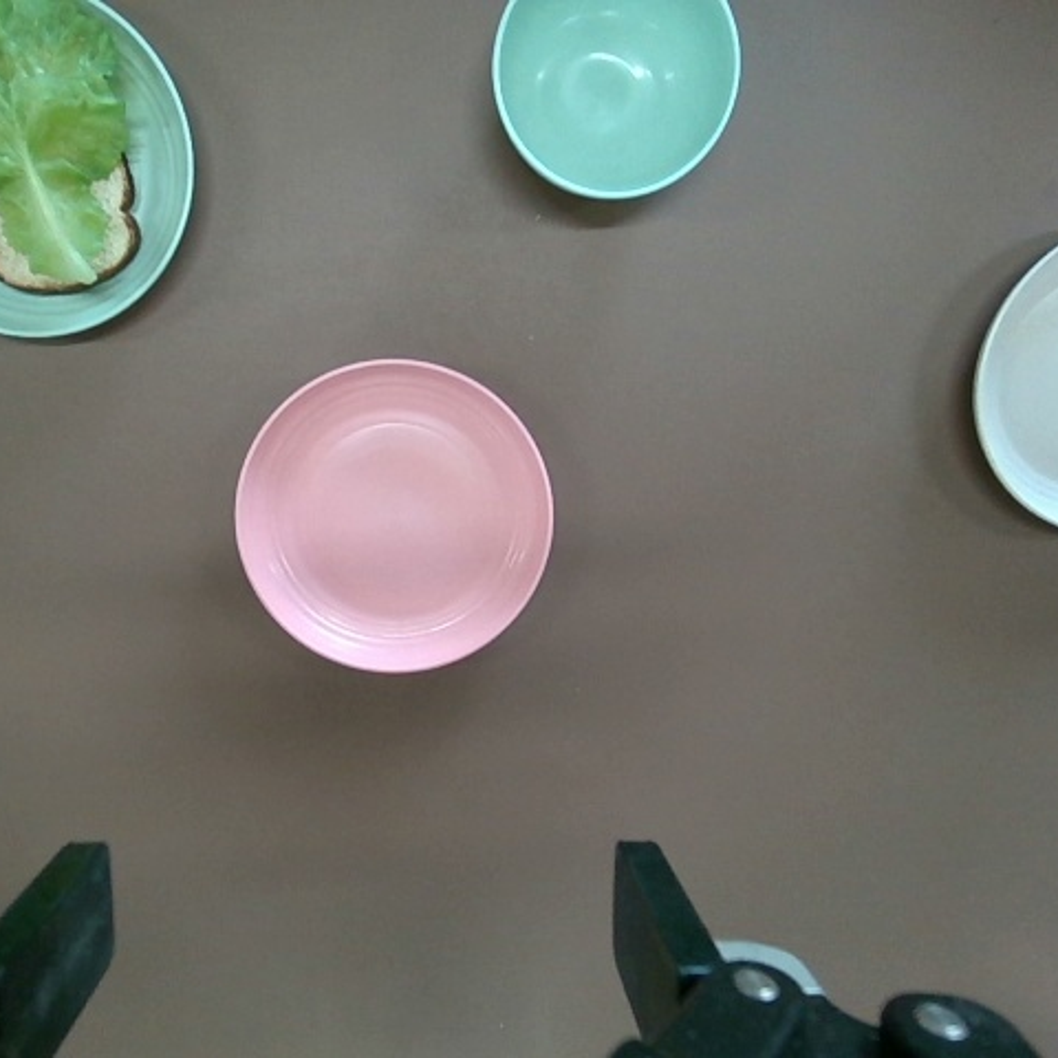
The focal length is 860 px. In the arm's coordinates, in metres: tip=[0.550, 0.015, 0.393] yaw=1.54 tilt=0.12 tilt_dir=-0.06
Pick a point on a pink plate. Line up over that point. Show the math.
Pink plate: at (395, 505)
Where the gripper would land: (405, 505)
Gap right in the picture ≈ -0.006 m
Gap up in the picture ≈ 0.000 m
Picture right, in the arm's axes = (cos(yaw), sin(yaw)) = (cos(1.54), sin(1.54)) = (0.031, 1.000)
Picture up, in the arm's axes = (-sin(yaw), cos(yaw)) = (-1.000, 0.031)
Move = gap right × picture right + gap up × picture up = -0.006 × (0.031, 1.000) + 0.000 × (-1.000, 0.031) = (0.000, -0.006) m
Target = tip + move = (0.550, 0.015) + (0.000, -0.006) = (0.550, 0.009) m
Length of the move = √(0.000² + (-0.006)²) = 0.006 m
Lined up to begin with (within 0.02 m)? 0.006 < 0.02, so yes
